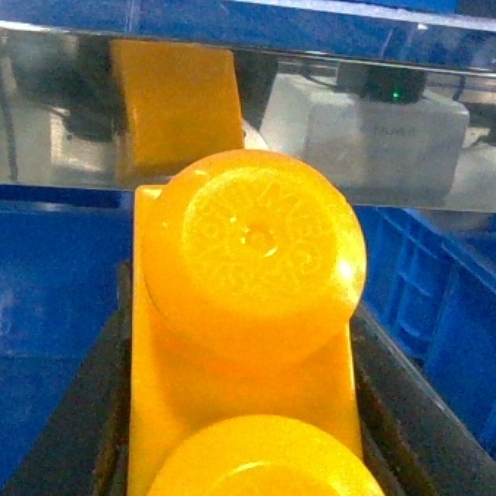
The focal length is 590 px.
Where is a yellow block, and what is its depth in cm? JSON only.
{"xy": [250, 248], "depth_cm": 6.8}
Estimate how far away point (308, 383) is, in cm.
7.2
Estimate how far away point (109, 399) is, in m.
0.069
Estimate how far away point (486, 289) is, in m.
0.562
